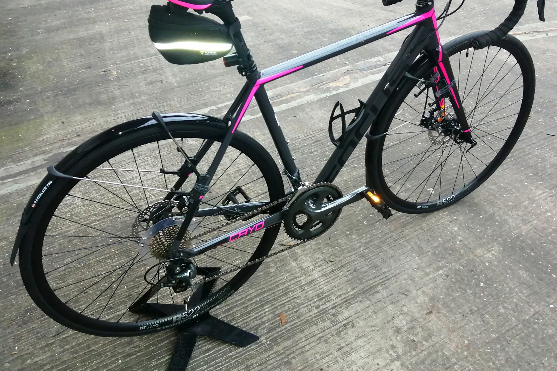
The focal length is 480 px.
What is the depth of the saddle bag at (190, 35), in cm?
99.5
